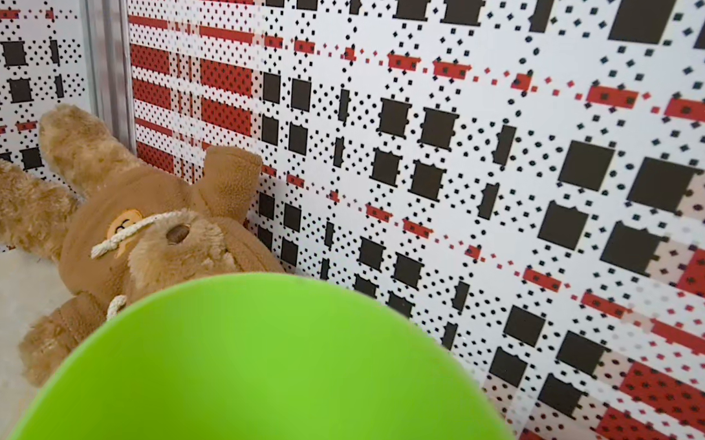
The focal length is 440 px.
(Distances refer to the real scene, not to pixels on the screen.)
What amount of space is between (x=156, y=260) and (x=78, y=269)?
0.097 metres

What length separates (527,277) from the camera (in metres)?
0.301

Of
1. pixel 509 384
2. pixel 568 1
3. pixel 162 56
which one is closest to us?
pixel 568 1

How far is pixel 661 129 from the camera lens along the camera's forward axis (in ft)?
0.803

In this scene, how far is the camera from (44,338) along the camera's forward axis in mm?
251

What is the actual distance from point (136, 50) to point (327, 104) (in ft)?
0.835

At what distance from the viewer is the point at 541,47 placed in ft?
0.844

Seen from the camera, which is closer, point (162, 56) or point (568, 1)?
point (568, 1)

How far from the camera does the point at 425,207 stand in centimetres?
32.2

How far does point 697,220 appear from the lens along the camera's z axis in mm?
249

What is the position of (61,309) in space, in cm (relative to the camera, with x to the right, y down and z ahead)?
(-20.5, 6.0, 26.8)

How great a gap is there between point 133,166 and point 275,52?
6.04 inches

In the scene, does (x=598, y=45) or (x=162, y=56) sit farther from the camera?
(x=162, y=56)

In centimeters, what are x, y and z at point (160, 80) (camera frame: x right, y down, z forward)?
(-20.6, -14.1, 43.2)

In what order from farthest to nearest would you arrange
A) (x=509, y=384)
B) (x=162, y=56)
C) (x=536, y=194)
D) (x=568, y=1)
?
(x=162, y=56) → (x=509, y=384) → (x=536, y=194) → (x=568, y=1)

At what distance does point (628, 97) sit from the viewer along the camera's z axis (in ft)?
0.810

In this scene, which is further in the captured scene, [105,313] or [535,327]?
[535,327]

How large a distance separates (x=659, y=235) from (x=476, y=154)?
9.4cm

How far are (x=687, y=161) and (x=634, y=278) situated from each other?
0.061 m

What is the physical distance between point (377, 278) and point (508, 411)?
121 mm

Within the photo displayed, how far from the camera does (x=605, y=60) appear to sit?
9.69 inches

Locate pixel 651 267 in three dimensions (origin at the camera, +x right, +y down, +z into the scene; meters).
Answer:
(0.146, 0.023, 0.265)

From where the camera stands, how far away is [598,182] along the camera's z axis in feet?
0.869
